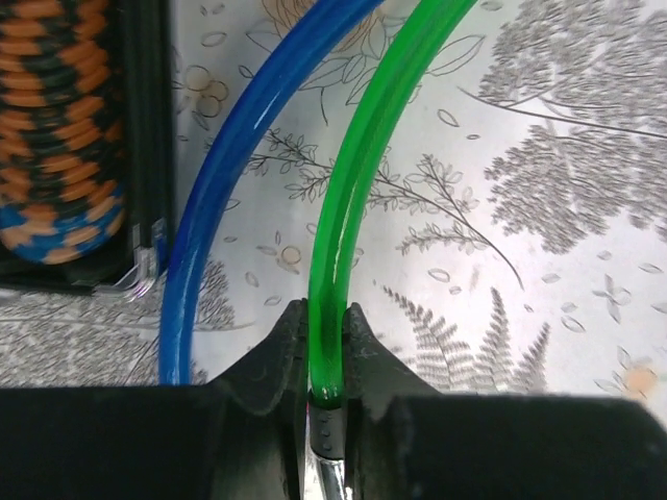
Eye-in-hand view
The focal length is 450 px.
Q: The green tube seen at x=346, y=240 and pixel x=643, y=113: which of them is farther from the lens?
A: pixel x=643, y=113
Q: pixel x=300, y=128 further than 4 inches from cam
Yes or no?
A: yes
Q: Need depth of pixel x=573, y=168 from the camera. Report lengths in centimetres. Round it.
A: 16 centimetres
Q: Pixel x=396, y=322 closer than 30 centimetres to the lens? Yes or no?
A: yes
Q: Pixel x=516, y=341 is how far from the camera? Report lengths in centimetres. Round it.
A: 18 centimetres
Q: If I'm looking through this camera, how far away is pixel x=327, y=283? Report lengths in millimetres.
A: 132 millimetres
